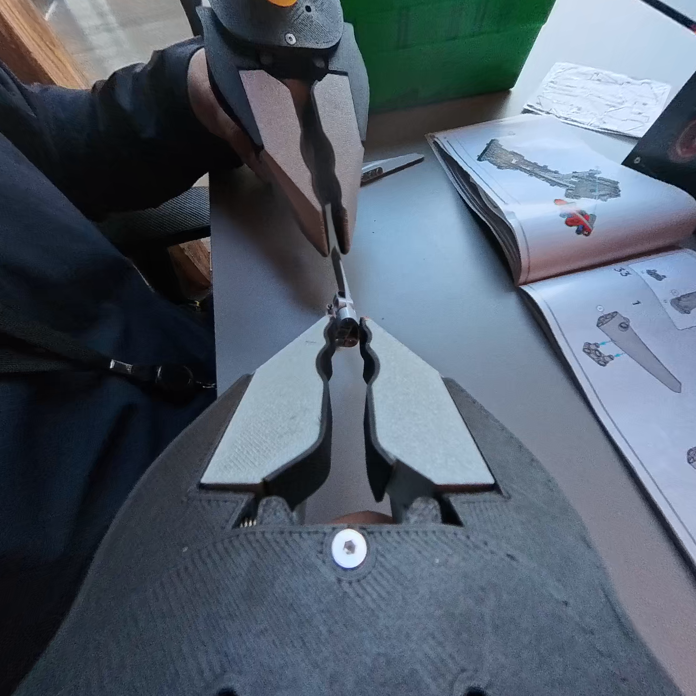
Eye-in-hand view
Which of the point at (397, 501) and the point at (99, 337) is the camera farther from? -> the point at (99, 337)
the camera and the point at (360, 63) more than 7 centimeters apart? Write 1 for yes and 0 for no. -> 1
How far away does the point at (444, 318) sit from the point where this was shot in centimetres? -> 20.6 centimeters
